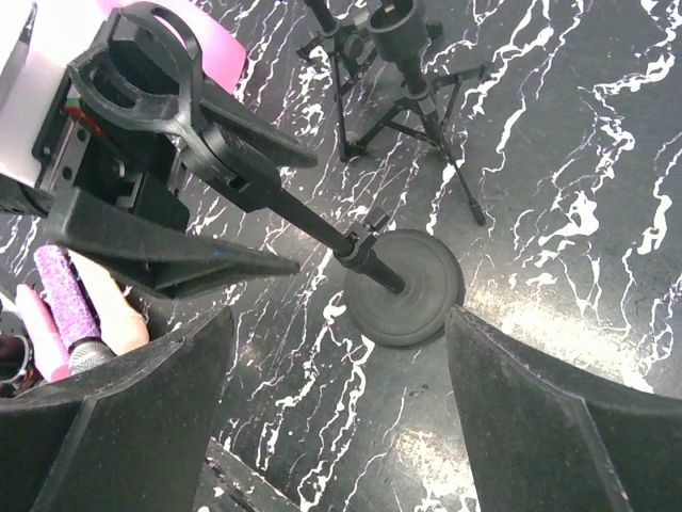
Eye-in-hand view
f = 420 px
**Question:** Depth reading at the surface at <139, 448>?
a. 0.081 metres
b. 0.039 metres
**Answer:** a

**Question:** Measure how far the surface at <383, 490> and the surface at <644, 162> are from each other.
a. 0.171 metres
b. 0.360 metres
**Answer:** b

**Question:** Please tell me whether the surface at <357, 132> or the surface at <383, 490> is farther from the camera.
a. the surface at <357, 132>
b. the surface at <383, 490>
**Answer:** a

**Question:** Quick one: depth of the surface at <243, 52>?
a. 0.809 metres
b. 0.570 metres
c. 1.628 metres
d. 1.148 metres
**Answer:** b

